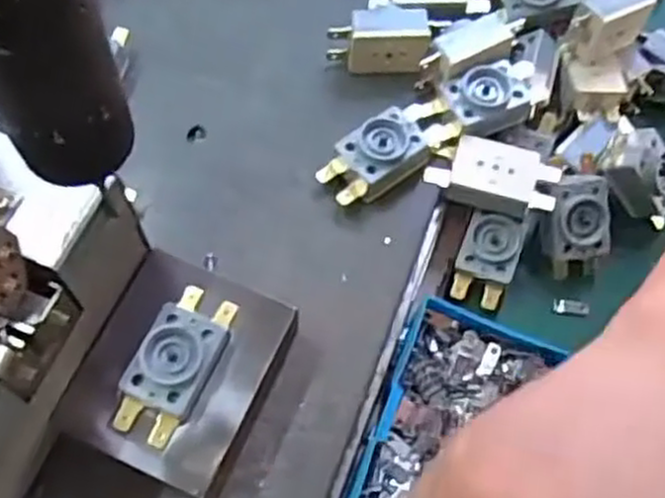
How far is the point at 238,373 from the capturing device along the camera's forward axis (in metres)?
0.285

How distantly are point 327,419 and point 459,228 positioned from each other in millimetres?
120

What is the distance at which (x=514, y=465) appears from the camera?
0.222 metres

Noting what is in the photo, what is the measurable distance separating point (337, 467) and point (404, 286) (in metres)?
0.083

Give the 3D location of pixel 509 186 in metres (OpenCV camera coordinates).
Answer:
(0.080, -0.029, 0.341)

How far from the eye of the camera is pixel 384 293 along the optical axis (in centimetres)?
32.6

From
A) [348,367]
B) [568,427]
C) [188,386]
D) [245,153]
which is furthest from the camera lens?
[245,153]

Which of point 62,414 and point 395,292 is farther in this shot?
point 395,292

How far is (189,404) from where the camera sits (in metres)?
0.270

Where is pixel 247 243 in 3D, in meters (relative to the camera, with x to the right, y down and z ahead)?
(-0.038, -0.002, 0.336)

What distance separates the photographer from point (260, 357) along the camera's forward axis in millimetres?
288

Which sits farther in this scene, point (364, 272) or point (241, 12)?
point (241, 12)

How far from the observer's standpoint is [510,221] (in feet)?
1.166

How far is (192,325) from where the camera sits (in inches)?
11.00

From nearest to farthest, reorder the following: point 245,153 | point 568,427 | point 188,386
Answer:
point 568,427, point 188,386, point 245,153

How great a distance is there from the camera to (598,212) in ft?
1.147

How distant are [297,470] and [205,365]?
58 millimetres

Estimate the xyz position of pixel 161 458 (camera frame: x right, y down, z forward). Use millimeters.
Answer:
(-62, 77, 269)

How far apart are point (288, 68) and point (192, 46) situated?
51 millimetres

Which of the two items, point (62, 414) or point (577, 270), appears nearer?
point (62, 414)

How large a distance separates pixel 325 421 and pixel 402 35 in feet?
0.600

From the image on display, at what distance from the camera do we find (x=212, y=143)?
35.7 cm

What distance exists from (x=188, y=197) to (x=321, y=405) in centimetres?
11.5
